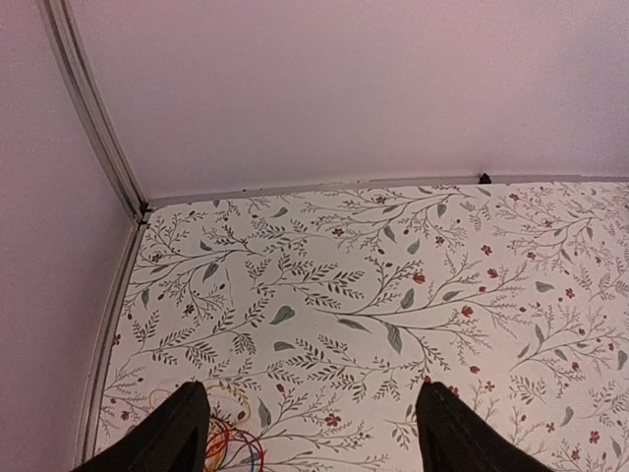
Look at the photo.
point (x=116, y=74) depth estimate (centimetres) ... 38
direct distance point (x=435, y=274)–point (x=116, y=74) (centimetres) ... 51
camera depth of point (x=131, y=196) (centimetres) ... 52
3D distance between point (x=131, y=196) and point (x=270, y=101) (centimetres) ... 29
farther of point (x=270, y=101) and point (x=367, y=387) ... point (x=270, y=101)
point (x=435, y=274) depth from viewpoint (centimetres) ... 40
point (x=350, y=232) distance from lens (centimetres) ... 46
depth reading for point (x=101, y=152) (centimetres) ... 44
